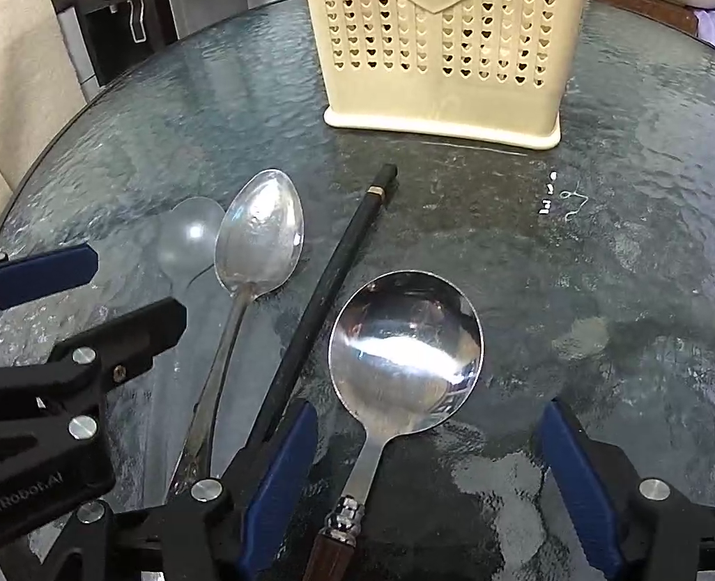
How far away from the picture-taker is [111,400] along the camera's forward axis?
0.483ft

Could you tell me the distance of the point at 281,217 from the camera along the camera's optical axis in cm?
16.7

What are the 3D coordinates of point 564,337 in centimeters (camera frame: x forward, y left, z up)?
(13.7, -7.2, -1.7)

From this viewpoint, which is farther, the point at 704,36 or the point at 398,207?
the point at 704,36

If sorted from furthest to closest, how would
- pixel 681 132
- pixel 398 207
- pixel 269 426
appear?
pixel 681 132, pixel 398 207, pixel 269 426

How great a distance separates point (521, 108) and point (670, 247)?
0.331ft

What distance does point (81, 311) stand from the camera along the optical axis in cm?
17.9

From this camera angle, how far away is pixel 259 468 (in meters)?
0.086

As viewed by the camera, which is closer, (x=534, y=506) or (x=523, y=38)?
(x=534, y=506)

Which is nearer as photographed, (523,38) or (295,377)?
(295,377)

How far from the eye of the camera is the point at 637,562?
0.168 feet

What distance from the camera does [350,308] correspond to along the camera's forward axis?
0.132m

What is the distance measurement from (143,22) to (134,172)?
73.0 cm

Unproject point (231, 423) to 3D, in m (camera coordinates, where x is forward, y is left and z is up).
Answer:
(0.135, 0.043, -0.044)

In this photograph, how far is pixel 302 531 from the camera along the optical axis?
111 mm

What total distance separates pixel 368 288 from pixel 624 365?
0.092 meters

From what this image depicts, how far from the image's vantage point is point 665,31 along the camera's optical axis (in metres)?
0.364

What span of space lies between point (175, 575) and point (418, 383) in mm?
84

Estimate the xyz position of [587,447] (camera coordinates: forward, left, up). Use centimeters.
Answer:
(8.2, -5.1, -3.6)

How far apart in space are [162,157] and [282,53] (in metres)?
0.165

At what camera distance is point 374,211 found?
0.182 metres

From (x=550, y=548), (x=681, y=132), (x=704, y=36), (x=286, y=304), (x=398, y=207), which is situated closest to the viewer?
(x=550, y=548)

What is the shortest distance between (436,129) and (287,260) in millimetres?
113
